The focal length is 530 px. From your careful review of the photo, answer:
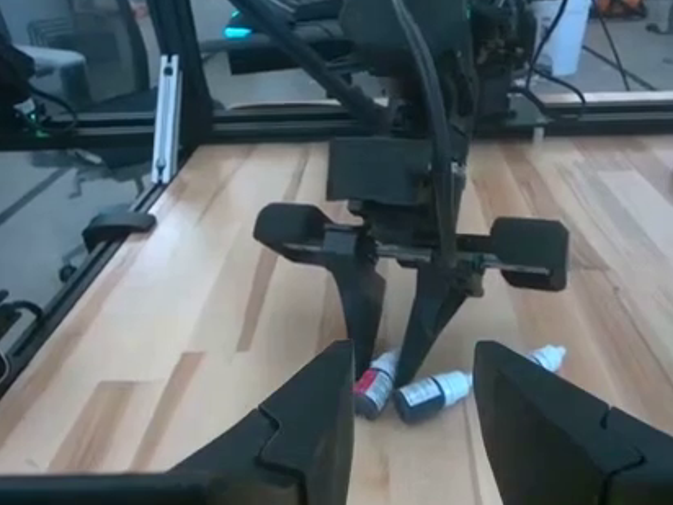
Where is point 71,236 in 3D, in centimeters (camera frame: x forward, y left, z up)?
(221.9, 108.0, 6.5)

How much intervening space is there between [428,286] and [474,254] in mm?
31

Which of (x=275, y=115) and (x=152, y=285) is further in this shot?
(x=275, y=115)

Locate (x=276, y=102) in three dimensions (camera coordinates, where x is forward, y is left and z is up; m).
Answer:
(0.784, 0.086, 0.218)

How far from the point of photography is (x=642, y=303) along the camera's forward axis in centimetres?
35.6

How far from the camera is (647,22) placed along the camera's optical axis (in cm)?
474.0

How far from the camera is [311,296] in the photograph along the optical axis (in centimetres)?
39.0

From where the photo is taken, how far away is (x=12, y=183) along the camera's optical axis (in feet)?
8.99

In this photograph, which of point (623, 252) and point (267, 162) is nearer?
point (623, 252)

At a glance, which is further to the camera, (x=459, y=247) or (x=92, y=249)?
(x=92, y=249)

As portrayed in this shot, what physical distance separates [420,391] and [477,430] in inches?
1.46

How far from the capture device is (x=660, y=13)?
452.0 centimetres

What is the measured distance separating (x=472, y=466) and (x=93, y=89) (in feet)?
6.73

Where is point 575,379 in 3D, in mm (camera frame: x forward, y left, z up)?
(302, -141, -75)

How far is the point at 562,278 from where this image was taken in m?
0.28

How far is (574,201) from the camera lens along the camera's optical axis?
19.26 inches

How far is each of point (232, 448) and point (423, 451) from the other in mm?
226

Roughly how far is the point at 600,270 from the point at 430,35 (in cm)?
24.3

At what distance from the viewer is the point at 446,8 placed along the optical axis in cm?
24.8

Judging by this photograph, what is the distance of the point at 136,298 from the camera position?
1.319 feet

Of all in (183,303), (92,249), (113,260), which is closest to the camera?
(183,303)

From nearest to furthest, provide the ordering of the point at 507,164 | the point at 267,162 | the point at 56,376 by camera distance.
the point at 56,376 < the point at 507,164 < the point at 267,162

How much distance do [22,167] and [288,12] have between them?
2.50 m
